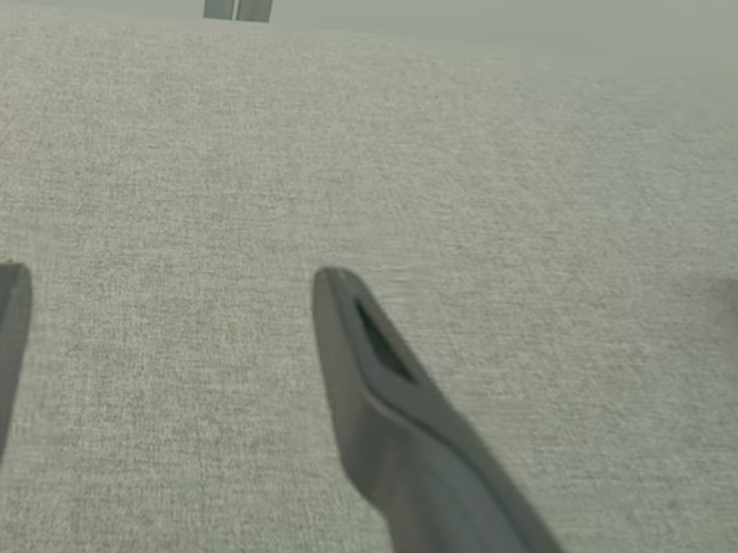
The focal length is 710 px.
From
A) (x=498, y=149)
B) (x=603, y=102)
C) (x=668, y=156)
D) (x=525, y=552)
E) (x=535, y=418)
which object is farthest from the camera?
(x=603, y=102)

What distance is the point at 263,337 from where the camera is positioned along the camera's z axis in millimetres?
225

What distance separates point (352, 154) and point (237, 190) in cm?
6.4

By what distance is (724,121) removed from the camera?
0.449 m

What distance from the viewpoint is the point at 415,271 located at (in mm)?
267

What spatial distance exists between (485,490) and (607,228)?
26.1cm

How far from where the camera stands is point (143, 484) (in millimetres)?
178

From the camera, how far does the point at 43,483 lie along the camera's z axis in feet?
0.556

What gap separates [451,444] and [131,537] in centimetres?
12.1

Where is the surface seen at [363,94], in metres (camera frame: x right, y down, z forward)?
(-0.003, -0.094, 0.370)

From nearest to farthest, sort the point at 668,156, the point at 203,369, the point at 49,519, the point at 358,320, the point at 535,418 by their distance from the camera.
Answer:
the point at 358,320 < the point at 49,519 < the point at 203,369 < the point at 535,418 < the point at 668,156

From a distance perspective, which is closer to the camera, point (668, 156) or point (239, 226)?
point (239, 226)

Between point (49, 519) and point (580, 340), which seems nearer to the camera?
point (49, 519)

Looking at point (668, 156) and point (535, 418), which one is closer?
point (535, 418)

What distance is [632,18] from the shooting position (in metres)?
0.888

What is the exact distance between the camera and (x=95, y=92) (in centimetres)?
30.8

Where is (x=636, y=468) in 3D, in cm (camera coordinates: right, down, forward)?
(7.4, 5.5, 23.2)

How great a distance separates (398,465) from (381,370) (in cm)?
1.2

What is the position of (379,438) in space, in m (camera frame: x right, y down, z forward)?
(0.001, 0.019, 0.085)

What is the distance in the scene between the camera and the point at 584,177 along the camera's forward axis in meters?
0.348

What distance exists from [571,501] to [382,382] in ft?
0.487

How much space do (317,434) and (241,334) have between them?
4.0cm

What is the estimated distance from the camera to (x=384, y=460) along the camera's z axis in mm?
85
